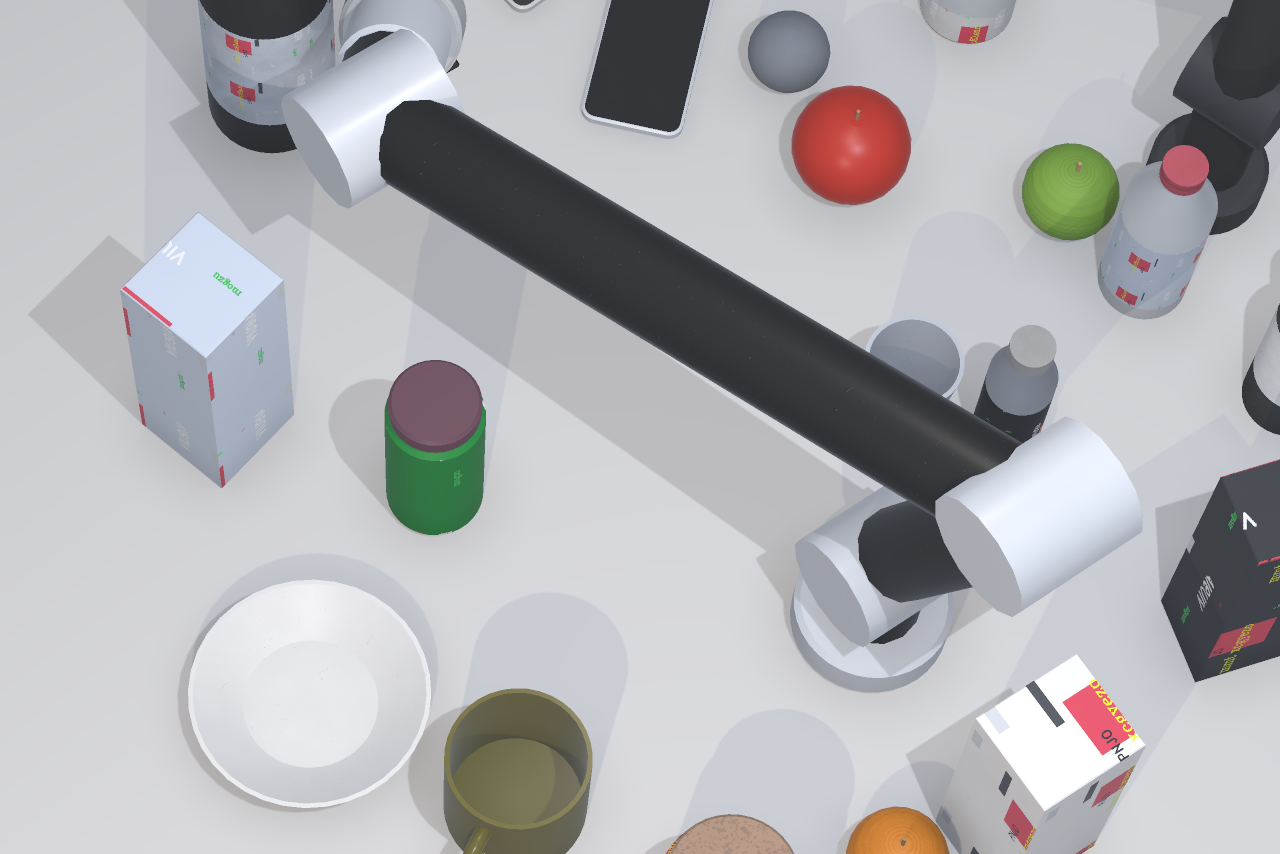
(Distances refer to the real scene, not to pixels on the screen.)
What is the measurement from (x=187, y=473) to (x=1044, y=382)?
563 millimetres

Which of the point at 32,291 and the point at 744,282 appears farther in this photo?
the point at 32,291

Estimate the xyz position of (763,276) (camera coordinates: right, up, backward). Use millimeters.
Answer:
(84, 102, -2578)

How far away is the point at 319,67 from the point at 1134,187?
54.3cm

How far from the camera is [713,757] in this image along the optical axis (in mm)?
2436

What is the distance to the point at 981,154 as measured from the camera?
2625 millimetres

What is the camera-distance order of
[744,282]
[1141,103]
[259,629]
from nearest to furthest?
[744,282]
[259,629]
[1141,103]

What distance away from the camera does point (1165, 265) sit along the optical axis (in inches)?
98.63

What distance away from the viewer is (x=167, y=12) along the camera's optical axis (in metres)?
2.638

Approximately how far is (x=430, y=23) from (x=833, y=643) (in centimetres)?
47.1

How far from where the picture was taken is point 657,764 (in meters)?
2.432

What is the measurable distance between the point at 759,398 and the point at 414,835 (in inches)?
16.23

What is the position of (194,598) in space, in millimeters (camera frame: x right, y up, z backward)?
(-288, -111, -2462)

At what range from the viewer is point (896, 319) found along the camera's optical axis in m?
2.476

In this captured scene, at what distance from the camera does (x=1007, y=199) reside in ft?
8.570

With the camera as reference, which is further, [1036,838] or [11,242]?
[11,242]

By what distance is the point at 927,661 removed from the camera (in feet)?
8.005
